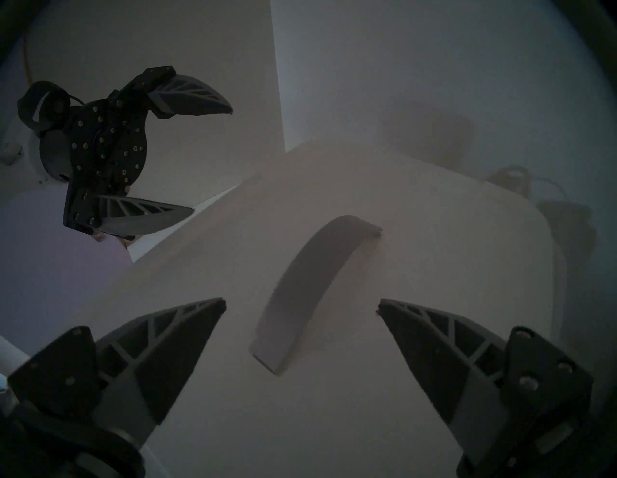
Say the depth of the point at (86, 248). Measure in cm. 50.7 cm
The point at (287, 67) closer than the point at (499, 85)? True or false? false
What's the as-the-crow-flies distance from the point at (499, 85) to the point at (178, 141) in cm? 59.7 cm
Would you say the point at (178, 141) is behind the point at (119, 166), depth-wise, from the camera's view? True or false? true
